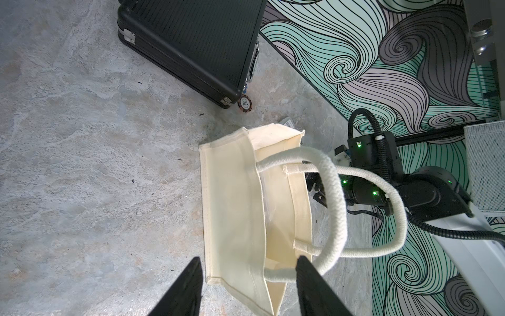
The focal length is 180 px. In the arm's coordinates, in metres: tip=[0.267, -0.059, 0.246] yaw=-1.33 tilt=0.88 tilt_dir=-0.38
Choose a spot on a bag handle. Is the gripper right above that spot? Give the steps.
Bag handle: pixel (328, 253)
Where the gripper would land: (163, 221)
Offset right in the picture ≈ 0.068 m
Offset up in the picture ≈ -0.007 m
Picture right, in the arm's axes = (cos(yaw), sin(yaw)) = (cos(-1.33), sin(-1.33)) = (0.238, -0.971)
Picture up, in the arm's axes = (-sin(yaw), cos(yaw)) = (0.971, 0.238)
Move = offset right * picture right + offset up * picture up = 0.068 * (0.238, -0.971) + (-0.007) * (0.971, 0.238) = (0.009, -0.068) m
New position = tip + move = (0.267, -0.059) + (0.009, -0.068) = (0.276, -0.127) m
Distance to move = sqrt(0.009^2 + (-0.068)^2) = 0.069 m
Lined up (within 0.02 m)? 0.069 >= 0.02, so no
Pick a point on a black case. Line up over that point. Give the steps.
Black case: pixel (197, 37)
Where the gripper would land: (163, 221)
Offset right in the picture ≈ 0.016 m
Offset up in the picture ≈ 0.292 m
Picture right, in the arm's axes = (cos(yaw), sin(yaw)) = (cos(-1.33), sin(-1.33)) = (0.238, -0.971)
Picture up, in the arm's axes = (-sin(yaw), cos(yaw)) = (0.971, 0.238)
Move = offset right * picture right + offset up * picture up = 0.016 * (0.238, -0.971) + 0.292 * (0.971, 0.238) = (0.287, 0.054) m
New position = tip + move = (0.267, -0.059) + (0.287, 0.054) = (0.554, -0.005) m
Distance to move = sqrt(0.287^2 + 0.054^2) = 0.292 m
Lined up to begin with (within 0.02 m)? 0.292 >= 0.02, so no
